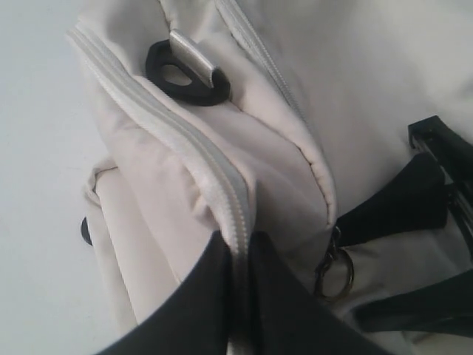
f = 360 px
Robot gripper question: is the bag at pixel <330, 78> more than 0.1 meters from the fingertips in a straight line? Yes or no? Yes
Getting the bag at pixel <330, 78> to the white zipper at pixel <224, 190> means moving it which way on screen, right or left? Left
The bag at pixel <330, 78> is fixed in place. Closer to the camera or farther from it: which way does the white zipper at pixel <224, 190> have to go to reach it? Farther
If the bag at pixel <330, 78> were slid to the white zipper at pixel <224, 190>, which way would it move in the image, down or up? Down
